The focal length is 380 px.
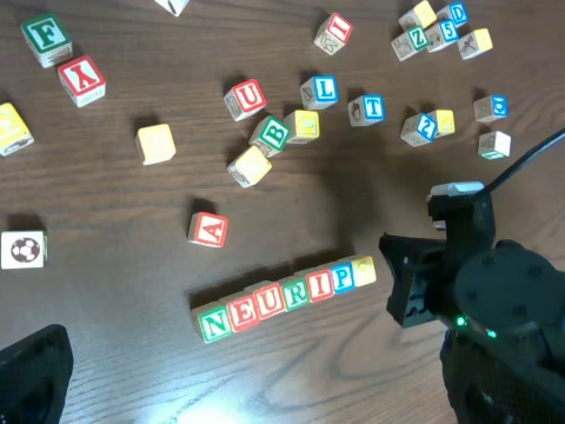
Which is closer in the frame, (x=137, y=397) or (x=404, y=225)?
(x=137, y=397)

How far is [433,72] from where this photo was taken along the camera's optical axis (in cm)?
56.9

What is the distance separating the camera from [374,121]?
48.1 cm

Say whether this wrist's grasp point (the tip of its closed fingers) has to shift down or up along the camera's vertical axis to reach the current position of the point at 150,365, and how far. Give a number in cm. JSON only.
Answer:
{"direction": "down", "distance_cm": 11.7}

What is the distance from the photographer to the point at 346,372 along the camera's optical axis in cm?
46.6

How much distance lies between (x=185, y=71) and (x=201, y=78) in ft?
0.062

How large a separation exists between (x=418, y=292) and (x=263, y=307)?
0.149 metres

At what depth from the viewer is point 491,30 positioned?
634 millimetres

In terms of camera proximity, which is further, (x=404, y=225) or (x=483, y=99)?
(x=483, y=99)

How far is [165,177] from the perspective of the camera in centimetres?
38.6

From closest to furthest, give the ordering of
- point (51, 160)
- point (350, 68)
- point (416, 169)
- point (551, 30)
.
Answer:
point (51, 160) < point (350, 68) < point (416, 169) < point (551, 30)

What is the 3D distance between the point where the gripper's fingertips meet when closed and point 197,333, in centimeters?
31.8

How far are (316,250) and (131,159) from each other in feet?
0.758

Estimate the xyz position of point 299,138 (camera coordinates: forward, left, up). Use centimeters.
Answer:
(43.0, -1.8, 8.2)

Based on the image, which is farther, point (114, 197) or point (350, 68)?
point (350, 68)

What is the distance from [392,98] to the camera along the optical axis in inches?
20.85

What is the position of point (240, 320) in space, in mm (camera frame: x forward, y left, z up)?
(380, 42, -109)

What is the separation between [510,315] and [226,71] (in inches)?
13.82

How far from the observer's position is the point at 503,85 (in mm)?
636

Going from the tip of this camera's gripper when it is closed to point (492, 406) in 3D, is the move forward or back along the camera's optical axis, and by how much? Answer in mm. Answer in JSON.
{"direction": "back", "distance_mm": 19}

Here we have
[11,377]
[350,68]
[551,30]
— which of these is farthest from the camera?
[551,30]

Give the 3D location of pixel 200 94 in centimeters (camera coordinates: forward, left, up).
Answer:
(41.0, 9.0, 12.7)

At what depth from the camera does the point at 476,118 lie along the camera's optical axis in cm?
59.9

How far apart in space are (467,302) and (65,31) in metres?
0.418

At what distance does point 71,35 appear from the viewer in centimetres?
35.6

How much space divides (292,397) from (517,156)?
51.3cm

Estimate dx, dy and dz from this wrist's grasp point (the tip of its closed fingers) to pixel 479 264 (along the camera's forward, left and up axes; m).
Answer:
(0.175, -0.142, -0.002)
